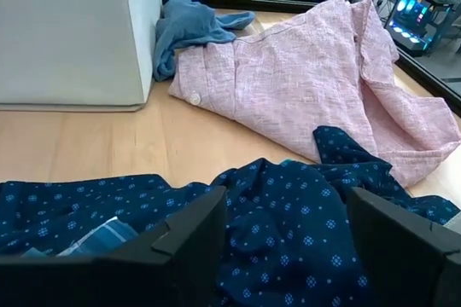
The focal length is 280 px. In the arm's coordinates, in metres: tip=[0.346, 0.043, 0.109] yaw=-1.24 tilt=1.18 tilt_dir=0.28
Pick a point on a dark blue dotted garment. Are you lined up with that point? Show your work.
Dark blue dotted garment: pixel (292, 265)
Going straight down, the gripper lands at: (266, 265)
Offset right in the picture ≈ 0.013 m
Offset up in the picture ≈ -0.002 m
Picture right, in the arm's axes = (cos(yaw), sin(yaw)) = (cos(-1.24), sin(-1.24)) = (0.325, -0.946)
Picture up, in the arm's axes = (-sin(yaw), cos(yaw)) = (0.946, 0.325)
Move = offset right · picture right + offset up · picture up = 0.013 · (0.325, -0.946) + (-0.002) · (0.946, 0.325) = (0.002, -0.013) m
Goal = tip + move = (0.346, 0.043) + (0.002, -0.013) = (0.348, 0.030) m
Distance to move = √(0.002² + (-0.013)²) = 0.013 m
Lined up (within 0.02 m)? 0.013 < 0.02, so yes
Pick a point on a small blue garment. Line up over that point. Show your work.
Small blue garment: pixel (189, 26)
Going straight down, the gripper lands at: (266, 265)
Offset right in the picture ≈ -0.102 m
Offset up in the picture ≈ 0.328 m
Picture right, in the arm's axes = (cos(yaw), sin(yaw)) = (cos(-1.24), sin(-1.24)) = (0.325, -0.946)
Picture up, in the arm's axes = (-sin(yaw), cos(yaw)) = (0.946, 0.325)
Move = offset right · picture right + offset up · picture up = -0.102 · (0.325, -0.946) + 0.328 · (0.946, 0.325) = (0.277, 0.203) m
Goal = tip + move = (0.346, 0.043) + (0.277, 0.203) = (0.623, 0.246) m
Distance to move = √(0.277² + 0.203²) = 0.343 m
Lined up before the move (within 0.02 m)? 0.343 ≥ 0.02, so no
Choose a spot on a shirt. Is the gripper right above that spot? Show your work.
Shirt: pixel (300, 77)
Going straight down, the gripper lands at: (266, 265)
Offset right in the picture ≈ 0.044 m
Offset up in the picture ≈ 0.233 m
Picture right, in the arm's axes = (cos(yaw), sin(yaw)) = (cos(-1.24), sin(-1.24)) = (0.325, -0.946)
Picture up, in the arm's axes = (-sin(yaw), cos(yaw)) = (0.946, 0.325)
Move = offset right · picture right + offset up · picture up = 0.044 · (0.325, -0.946) + 0.233 · (0.946, 0.325) = (0.235, 0.034) m
Goal = tip + move = (0.346, 0.043) + (0.235, 0.034) = (0.581, 0.077) m
Distance to move = √(0.235² + 0.034²) = 0.237 m
Lined up (within 0.02 m)? 0.237 ≥ 0.02, so no
